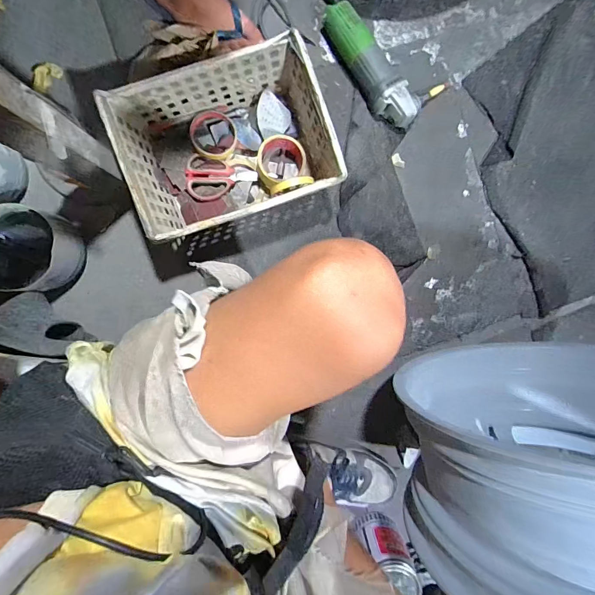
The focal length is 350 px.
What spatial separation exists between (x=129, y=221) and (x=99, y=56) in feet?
1.050

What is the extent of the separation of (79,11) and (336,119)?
517 millimetres

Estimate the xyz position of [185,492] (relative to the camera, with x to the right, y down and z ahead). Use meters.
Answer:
(-0.101, 0.176, 0.327)

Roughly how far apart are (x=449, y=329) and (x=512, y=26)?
0.594 meters

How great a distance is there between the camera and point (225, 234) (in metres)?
0.683

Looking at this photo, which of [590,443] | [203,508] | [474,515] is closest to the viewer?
[203,508]

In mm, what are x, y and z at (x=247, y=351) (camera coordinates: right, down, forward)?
(-33, 36, 236)

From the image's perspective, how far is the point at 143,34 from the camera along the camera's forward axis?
657mm

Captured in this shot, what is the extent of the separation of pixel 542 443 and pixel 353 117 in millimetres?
751

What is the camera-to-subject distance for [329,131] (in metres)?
0.524

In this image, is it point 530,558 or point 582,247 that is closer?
point 530,558

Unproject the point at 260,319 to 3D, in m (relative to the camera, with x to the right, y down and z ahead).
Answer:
(-0.023, 0.014, 0.229)

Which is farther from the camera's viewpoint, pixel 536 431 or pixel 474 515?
pixel 536 431

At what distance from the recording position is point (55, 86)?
665 mm

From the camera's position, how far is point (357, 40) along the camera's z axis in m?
0.596

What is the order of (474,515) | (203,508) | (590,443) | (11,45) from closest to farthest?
(203,508) → (474,515) → (590,443) → (11,45)

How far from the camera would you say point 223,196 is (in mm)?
652

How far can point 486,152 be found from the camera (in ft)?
2.129

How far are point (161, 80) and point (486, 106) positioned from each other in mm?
584

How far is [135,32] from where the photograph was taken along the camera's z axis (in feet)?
2.164

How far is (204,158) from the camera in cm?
63.9

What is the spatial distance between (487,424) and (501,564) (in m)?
0.327
